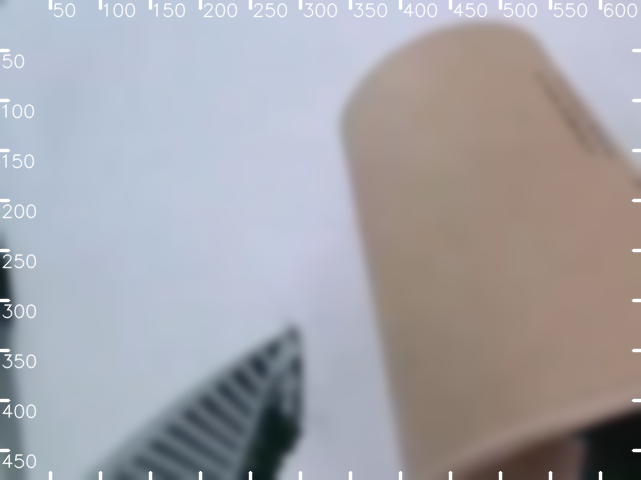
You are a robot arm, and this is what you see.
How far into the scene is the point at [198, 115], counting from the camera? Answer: approx. 11.5 inches
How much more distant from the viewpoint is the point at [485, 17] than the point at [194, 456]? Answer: approx. 3.4 inches
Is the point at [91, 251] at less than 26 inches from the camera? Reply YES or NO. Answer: YES
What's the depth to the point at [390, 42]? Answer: approx. 8.1 inches
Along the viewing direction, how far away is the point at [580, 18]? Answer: approx. 6.4 inches
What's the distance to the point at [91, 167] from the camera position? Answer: approx. 15.1 inches
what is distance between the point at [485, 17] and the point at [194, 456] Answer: approx. 5.5 inches
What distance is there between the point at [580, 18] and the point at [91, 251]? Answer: approx. 11.7 inches
